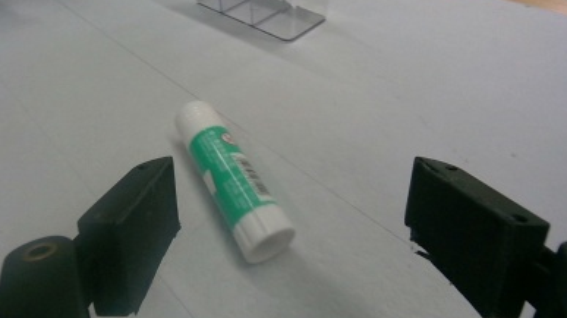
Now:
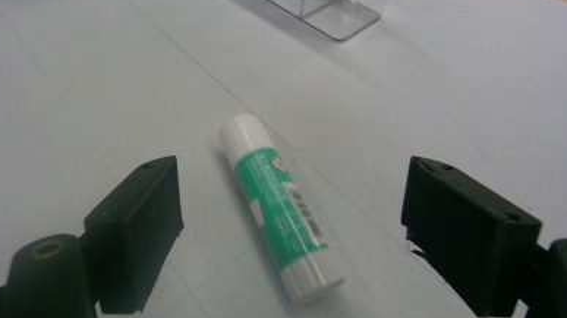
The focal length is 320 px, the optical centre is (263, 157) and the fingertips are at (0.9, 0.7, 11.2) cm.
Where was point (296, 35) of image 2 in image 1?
[249, 40]
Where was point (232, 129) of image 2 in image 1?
[184, 114]
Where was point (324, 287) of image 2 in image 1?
[270, 237]
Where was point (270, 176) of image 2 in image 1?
[219, 148]
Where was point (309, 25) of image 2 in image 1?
[261, 31]
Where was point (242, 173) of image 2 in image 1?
[195, 151]
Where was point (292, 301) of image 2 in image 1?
[245, 258]
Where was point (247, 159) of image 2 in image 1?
[198, 137]
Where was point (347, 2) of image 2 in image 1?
[291, 7]
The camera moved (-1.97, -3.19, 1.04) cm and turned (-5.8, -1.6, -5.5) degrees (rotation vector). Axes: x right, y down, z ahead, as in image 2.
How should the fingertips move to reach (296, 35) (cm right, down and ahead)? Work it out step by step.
Same point in image 1: (249, 40)
Lens distortion: small
Without the rotation = (249, 40) rotated by (5.8, 1.6, 5.5) degrees = (271, 1)
Disparity in y = 1 - 35 = -34 px
Pixels from centre = 1 - 157 = -156 px
Depth = (focal length * move down - pixels from centre * move ahead) / disparity = (320 * (-3.19) - (-156) * 1.04) / (-34) = (-1020.8 - (-162.24)) / (-34) = -858.56 / (-34) = 25.3 cm
Right of the camera = (x - centre x) * depth / focal length = (296 - 263) * 25.3 / 320 = 2.6 cm
Down from the camera = (y - centre y) * depth / focal length = (35 - 157) * 25.3 / 320 = -9.6 cm
From the fingertips = (right, down, depth) - fingertips = (2.6, -9.6, 25.3) - (0.9, 0.7, 11.2) = (1.7, -10.3, 14.1) cm
Between the fingers? no
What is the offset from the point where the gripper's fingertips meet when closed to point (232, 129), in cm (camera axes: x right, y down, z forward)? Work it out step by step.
Same point in image 1: (184, 114)
Lens distortion: small
Without the rotation = (184, 114) rotated by (5.8, 1.6, 5.5) degrees = (198, 74)
Disparity in y = 74 - 129 = -55 px
Pixels from centre = 74 - 157 = -83 px
Depth = (focal length * move down - pixels from centre * move ahead) / disparity = (320 * (-3.19) - (-83) * 1.04) / (-55) = (-1020.8 - (-86.32)) / (-55) = -934.48 / (-55) = 17.0 cm
Right of the camera = (x - centre x) * depth / focal length = (232 - 263) * 17.0 / 320 = -1.6 cm
Down from the camera = (y - centre y) * depth / focal length = (129 - 157) * 17.0 / 320 = -1.5 cm
From the fingertips = (right, down, depth) - fingertips = (-1.6, -1.5, 17.0) - (0.9, 0.7, 11.2) = (-2.5, -2.2, 5.8) cm
Between the fingers? no
